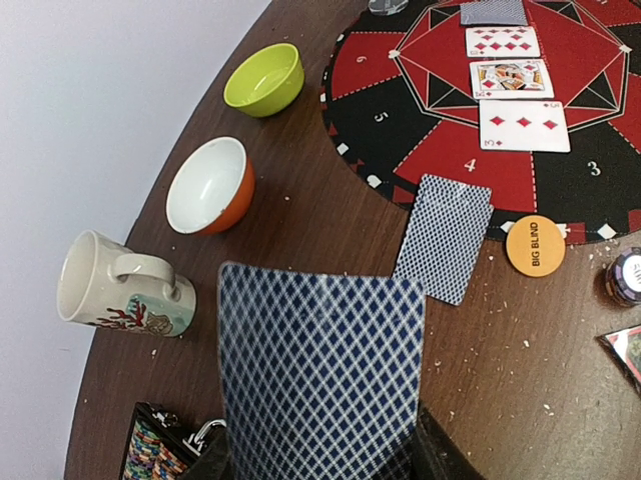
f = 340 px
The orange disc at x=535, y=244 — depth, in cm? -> 22.8
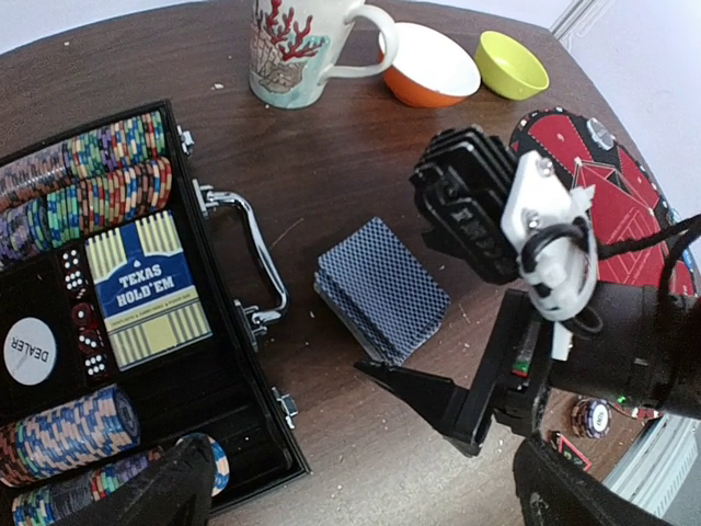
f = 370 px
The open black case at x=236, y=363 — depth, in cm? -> 21.2
